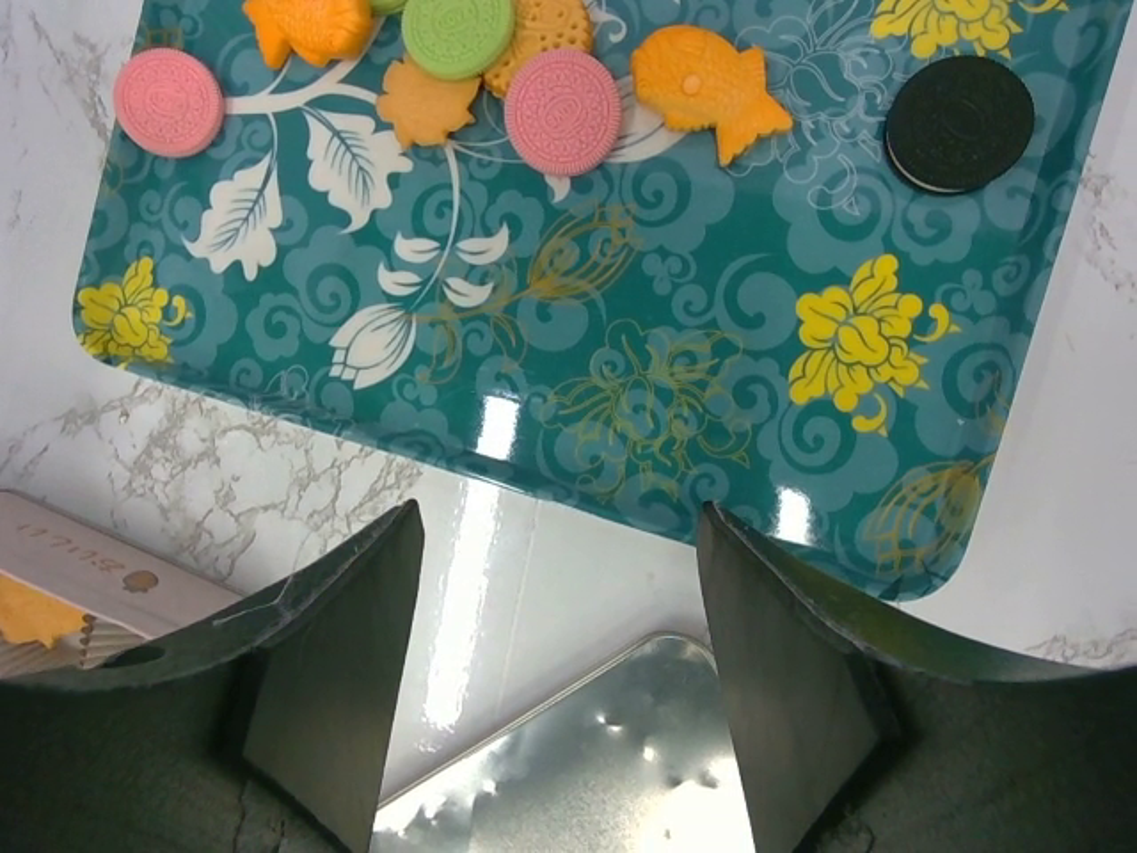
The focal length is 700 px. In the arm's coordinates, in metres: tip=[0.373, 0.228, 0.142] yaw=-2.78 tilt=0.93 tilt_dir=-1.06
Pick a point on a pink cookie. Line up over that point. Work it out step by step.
Pink cookie: at (562, 102)
Going straight down, the gripper lands at: (624, 498)
Error right in the image ≈ -0.017 m
Error up in the image ≈ 0.149 m
Image right, in the arm's axes = (cos(yaw), sin(yaw)) = (cos(-2.78), sin(-2.78)) = (-0.935, -0.354)
Image up, in the arm's axes = (-sin(yaw), cos(yaw)) = (0.354, -0.935)
Move = error right * image right + error up * image up = -0.017 * (-0.935, -0.354) + 0.149 * (0.354, -0.935) = (0.069, -0.133) m
New position = tip + move = (0.373, 0.228) + (0.069, -0.133) = (0.442, 0.095) m
Distance to move = sqrt(0.069^2 + (-0.133)^2) = 0.150 m
Lined up before moving (within 0.02 m)? 0.150 >= 0.02, so no
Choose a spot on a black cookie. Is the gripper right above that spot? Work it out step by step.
Black cookie: at (962, 119)
Going straight down, the gripper lands at: (624, 498)
Error right in the image ≈ 0.121 m
Error up in the image ≈ 0.131 m
Image right, in the arm's axes = (cos(yaw), sin(yaw)) = (cos(-2.78), sin(-2.78)) = (-0.935, -0.354)
Image up, in the arm's axes = (-sin(yaw), cos(yaw)) = (0.354, -0.935)
Move = error right * image right + error up * image up = 0.121 * (-0.935, -0.354) + 0.131 * (0.354, -0.935) = (-0.067, -0.165) m
New position = tip + move = (0.373, 0.228) + (-0.067, -0.165) = (0.306, 0.063) m
Distance to move = sqrt((-0.067)^2 + (-0.165)^2) = 0.178 m
Lined up (within 0.02 m)? 0.178 >= 0.02, so no
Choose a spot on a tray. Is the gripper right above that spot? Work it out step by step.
Tray: at (601, 342)
Going straight down, the gripper lands at: (624, 498)
Error right in the image ≈ -0.008 m
Error up in the image ≈ 0.061 m
Image right, in the arm's axes = (cos(yaw), sin(yaw)) = (cos(-2.78), sin(-2.78)) = (-0.935, -0.354)
Image up, in the arm's axes = (-sin(yaw), cos(yaw)) = (0.354, -0.935)
Move = error right * image right + error up * image up = -0.008 * (-0.935, -0.354) + 0.061 * (0.354, -0.935) = (0.029, -0.054) m
New position = tip + move = (0.373, 0.228) + (0.029, -0.054) = (0.402, 0.174) m
Distance to move = sqrt(0.029^2 + (-0.054)^2) = 0.061 m
Lined up (within 0.02 m)? 0.061 >= 0.02, so no
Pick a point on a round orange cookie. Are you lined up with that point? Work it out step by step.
Round orange cookie: at (551, 25)
Going straight down, the gripper lands at: (624, 498)
Error right in the image ≈ -0.022 m
Error up in the image ≈ 0.180 m
Image right, in the arm's axes = (cos(yaw), sin(yaw)) = (cos(-2.78), sin(-2.78)) = (-0.935, -0.354)
Image up, in the arm's axes = (-sin(yaw), cos(yaw)) = (0.354, -0.935)
Move = error right * image right + error up * image up = -0.022 * (-0.935, -0.354) + 0.180 * (0.354, -0.935) = (0.084, -0.161) m
New position = tip + move = (0.373, 0.228) + (0.084, -0.161) = (0.457, 0.067) m
Distance to move = sqrt(0.084^2 + (-0.161)^2) = 0.182 m
Lined up (within 0.02 m)? 0.182 >= 0.02, so no
